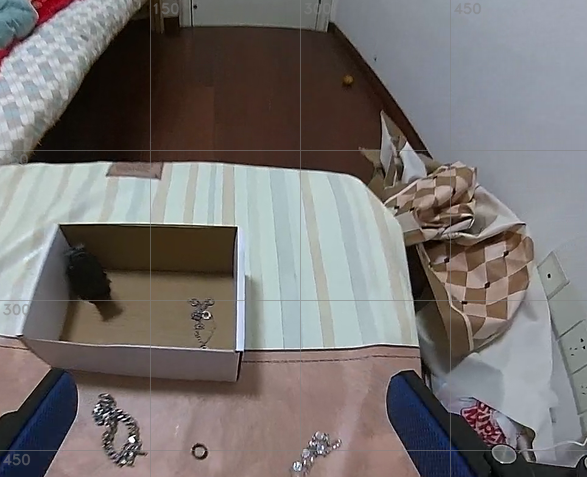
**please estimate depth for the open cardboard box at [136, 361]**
It's 26.1 centimetres away.

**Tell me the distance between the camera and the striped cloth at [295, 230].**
43.1 centimetres or so.

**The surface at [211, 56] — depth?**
Around 175.8 centimetres.

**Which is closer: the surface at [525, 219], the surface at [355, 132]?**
Pretty sure it's the surface at [525, 219].

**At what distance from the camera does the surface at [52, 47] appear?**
Approximately 68.4 centimetres.

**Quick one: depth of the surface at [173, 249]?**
About 34.4 centimetres from the camera.

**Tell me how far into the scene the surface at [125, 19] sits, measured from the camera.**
That's 106.6 centimetres.

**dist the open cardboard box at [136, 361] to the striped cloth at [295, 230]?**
Approximately 23.3 centimetres.

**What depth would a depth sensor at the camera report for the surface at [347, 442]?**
Close to 28.7 centimetres.

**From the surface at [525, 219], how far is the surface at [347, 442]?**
Looks like 78.0 centimetres.

